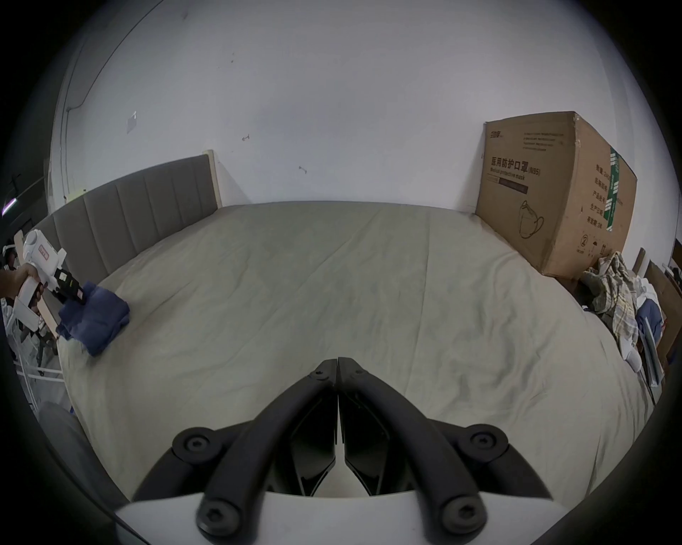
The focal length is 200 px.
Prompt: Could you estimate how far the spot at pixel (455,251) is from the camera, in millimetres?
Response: 492 millimetres

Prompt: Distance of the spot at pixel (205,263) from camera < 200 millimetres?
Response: no

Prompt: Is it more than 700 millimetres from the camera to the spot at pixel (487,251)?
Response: no

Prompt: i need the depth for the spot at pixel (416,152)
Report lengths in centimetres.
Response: 80.3 centimetres

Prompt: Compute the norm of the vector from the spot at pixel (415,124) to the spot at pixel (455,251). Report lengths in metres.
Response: 0.671 metres

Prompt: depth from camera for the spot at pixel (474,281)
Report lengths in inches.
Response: 14.7 inches

